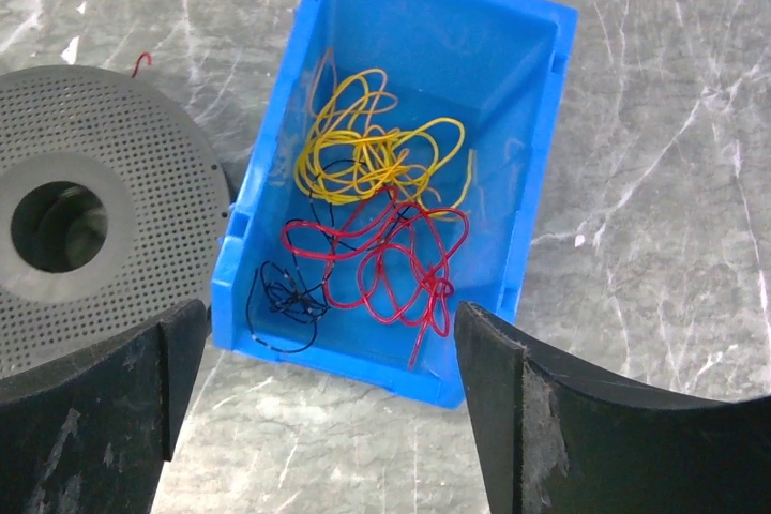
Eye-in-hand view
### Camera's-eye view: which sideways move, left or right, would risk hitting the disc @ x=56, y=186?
left

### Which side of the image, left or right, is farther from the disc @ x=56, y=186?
right

